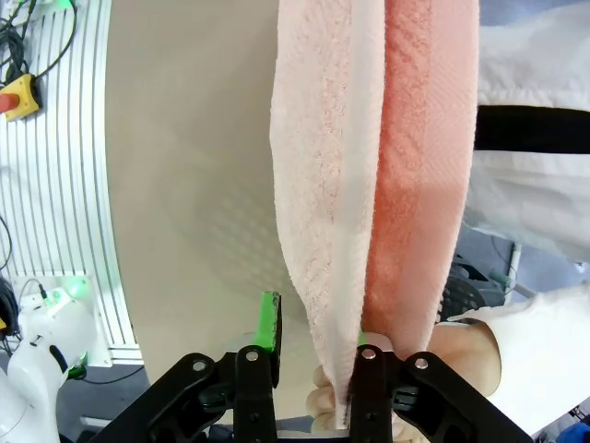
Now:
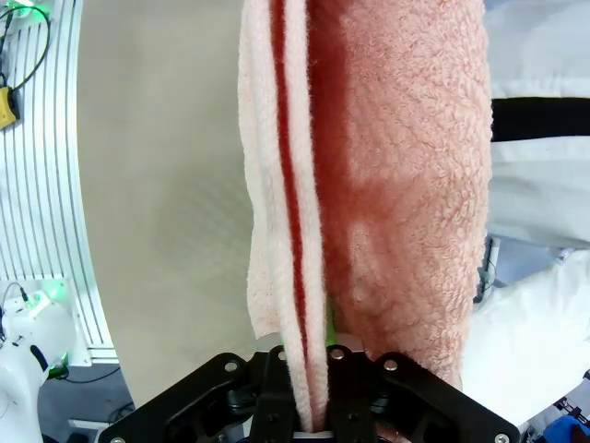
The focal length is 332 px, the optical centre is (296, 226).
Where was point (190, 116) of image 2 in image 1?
[230, 108]
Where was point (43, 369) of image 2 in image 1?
[63, 370]
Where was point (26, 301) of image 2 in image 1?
[44, 298]
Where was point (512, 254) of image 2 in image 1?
[533, 259]
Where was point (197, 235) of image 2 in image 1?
[235, 233]
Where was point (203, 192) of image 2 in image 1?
[242, 188]
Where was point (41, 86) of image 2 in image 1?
[67, 74]
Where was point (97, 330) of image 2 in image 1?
[119, 330]
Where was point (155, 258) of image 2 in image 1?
[188, 257]
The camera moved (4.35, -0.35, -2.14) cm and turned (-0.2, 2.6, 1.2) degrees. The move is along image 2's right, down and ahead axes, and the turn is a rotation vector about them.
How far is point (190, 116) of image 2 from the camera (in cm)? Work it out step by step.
In image 1: (230, 108)
Lens distortion: too large to triangulate
Depth ≈ 48.8 cm
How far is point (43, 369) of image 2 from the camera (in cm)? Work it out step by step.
In image 1: (63, 370)
Lens distortion: too large to triangulate
Depth ≈ 47.6 cm
